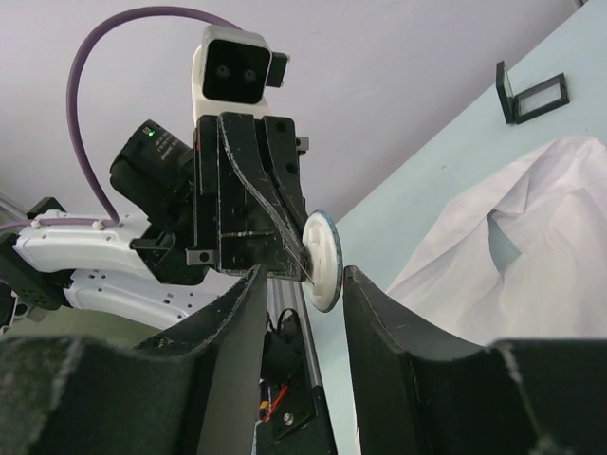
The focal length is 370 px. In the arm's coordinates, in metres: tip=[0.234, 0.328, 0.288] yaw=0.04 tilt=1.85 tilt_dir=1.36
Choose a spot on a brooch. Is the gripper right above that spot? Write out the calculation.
Brooch: pixel (321, 259)
Spot straight below the gripper: (316, 282)
Gap right in the picture ≈ 0.007 m
Gap up in the picture ≈ 0.006 m
Picture right, in the arm's axes = (cos(yaw), sin(yaw)) = (cos(0.04), sin(0.04)) = (0.999, 0.040)
Picture up, in the arm's axes = (-sin(yaw), cos(yaw)) = (-0.040, 0.999)
Move = gap right * picture right + gap up * picture up = 0.007 * (0.999, 0.040) + 0.006 * (-0.040, 0.999) = (0.007, 0.006) m
Target = tip + move = (0.234, 0.328) + (0.007, 0.006) = (0.241, 0.334) m
Distance to move = sqrt(0.007^2 + 0.006^2) = 0.009 m
Lined up (within 0.02 m)? 0.009 < 0.02, so yes
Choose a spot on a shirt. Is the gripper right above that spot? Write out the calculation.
Shirt: pixel (531, 246)
Spot straight below the gripper: (316, 282)
Gap right in the picture ≈ 0.098 m
Gap up in the picture ≈ 0.197 m
Picture right, in the arm's axes = (cos(yaw), sin(yaw)) = (cos(0.04), sin(0.04)) = (0.999, 0.040)
Picture up, in the arm's axes = (-sin(yaw), cos(yaw)) = (-0.040, 0.999)
Move = gap right * picture right + gap up * picture up = 0.098 * (0.999, 0.040) + 0.197 * (-0.040, 0.999) = (0.090, 0.201) m
Target = tip + move = (0.234, 0.328) + (0.090, 0.201) = (0.324, 0.529) m
Distance to move = sqrt(0.090^2 + 0.201^2) = 0.220 m
Lined up (within 0.02 m)? 0.220 >= 0.02, so no
